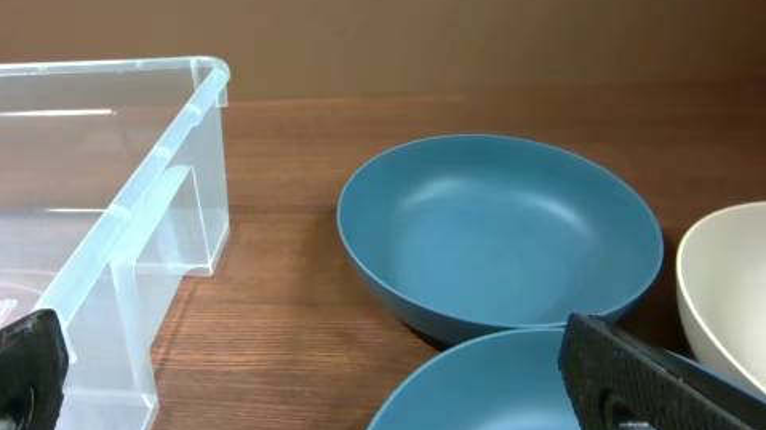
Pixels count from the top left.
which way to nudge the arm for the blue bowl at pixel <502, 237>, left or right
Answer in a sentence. With respect to the fingers, the blue bowl at pixel <502, 237> is located on the right.
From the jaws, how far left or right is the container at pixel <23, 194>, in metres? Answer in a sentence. Lining my fingers up with the container at pixel <23, 194> takes a sideways move of 0.264m to the left.
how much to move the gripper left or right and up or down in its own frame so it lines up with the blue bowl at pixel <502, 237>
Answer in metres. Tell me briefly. You'd move 0.129m to the right and 0.150m down.
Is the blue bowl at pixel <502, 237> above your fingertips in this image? Yes.
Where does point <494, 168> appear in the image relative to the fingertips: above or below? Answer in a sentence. Point <494, 168> appears above the fingertips in the image.
